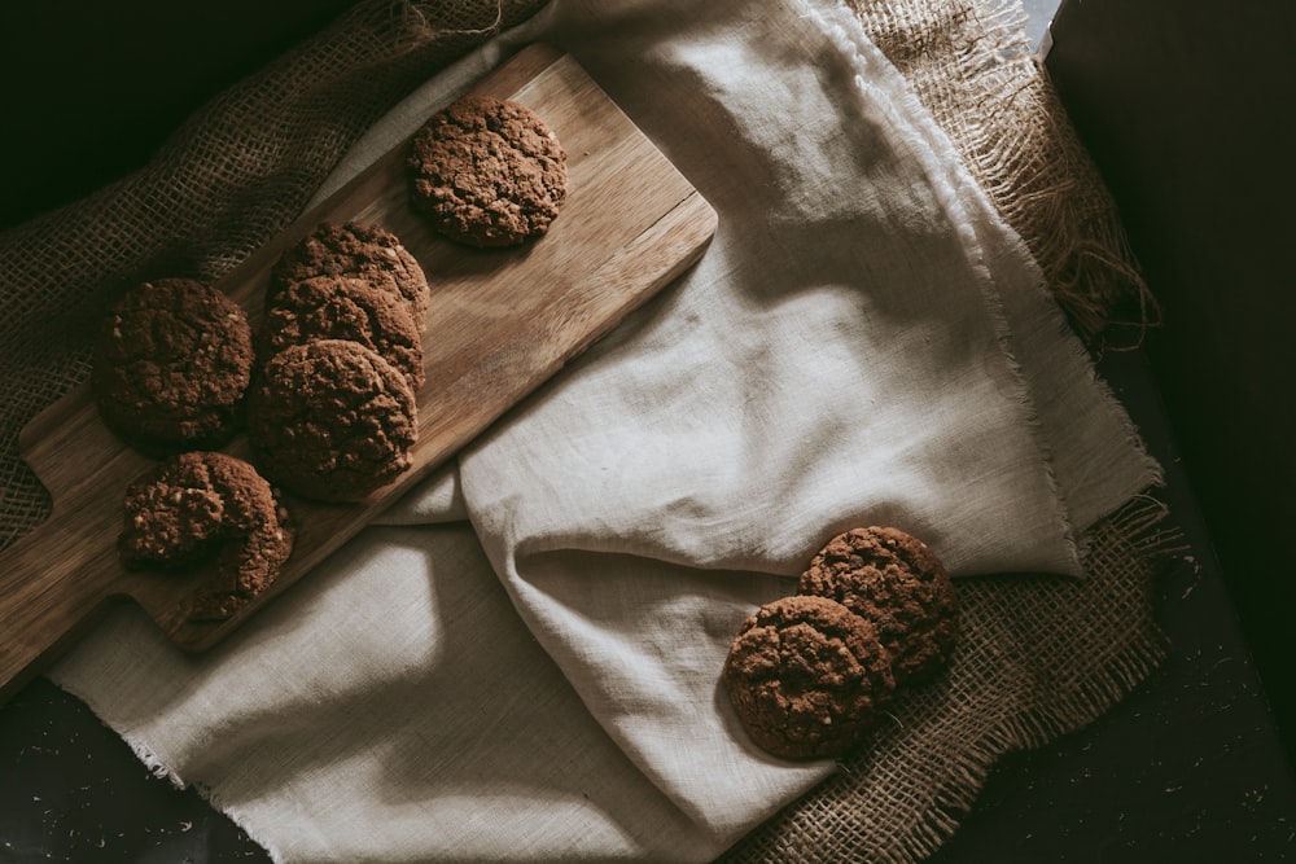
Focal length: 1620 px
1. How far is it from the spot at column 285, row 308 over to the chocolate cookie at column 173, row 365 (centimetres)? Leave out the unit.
5.6
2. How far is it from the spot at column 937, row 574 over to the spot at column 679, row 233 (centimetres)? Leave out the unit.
20.1
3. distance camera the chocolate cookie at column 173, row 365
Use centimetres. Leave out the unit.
72.6
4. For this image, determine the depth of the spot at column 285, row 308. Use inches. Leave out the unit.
29.2
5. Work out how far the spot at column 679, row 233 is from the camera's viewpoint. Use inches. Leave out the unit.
30.5
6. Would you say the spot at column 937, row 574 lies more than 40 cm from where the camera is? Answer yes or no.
Yes
